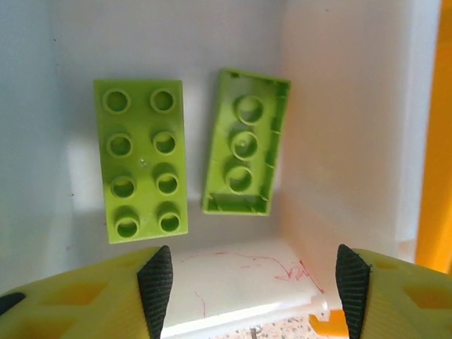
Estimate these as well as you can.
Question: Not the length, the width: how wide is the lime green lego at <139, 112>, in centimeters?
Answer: Best guess: 3.0 centimetres.

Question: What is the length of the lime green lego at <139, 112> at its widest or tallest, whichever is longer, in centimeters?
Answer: 6.3 centimetres, roughly.

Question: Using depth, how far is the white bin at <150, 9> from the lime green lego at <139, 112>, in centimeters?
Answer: They're about 4.7 centimetres apart.

